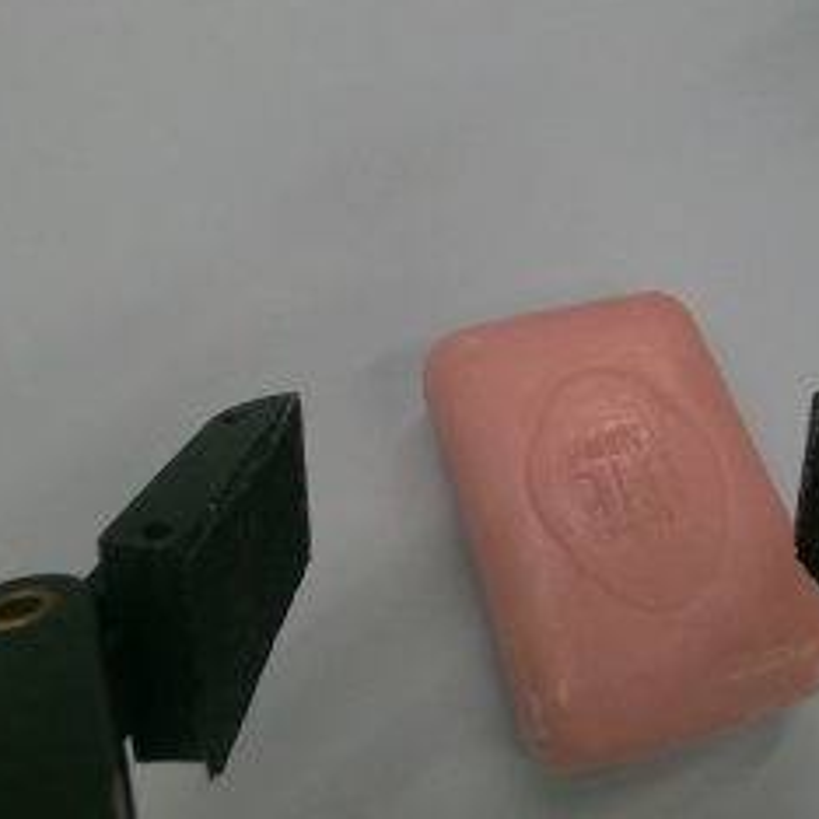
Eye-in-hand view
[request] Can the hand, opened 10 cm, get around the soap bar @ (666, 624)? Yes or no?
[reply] yes
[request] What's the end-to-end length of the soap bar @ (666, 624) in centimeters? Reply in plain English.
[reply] It's about 7.5 cm long.
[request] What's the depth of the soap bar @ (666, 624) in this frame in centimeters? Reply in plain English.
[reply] Somewhere near 11.6 cm.
